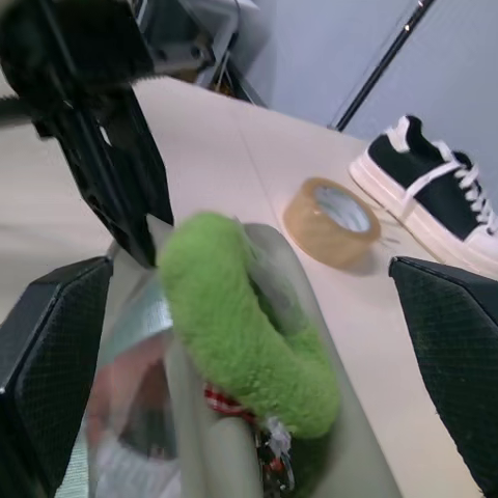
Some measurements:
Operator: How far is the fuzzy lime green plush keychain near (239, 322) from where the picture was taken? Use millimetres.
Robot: 92 millimetres
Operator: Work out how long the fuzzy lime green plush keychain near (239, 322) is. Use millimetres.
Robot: 62 millimetres
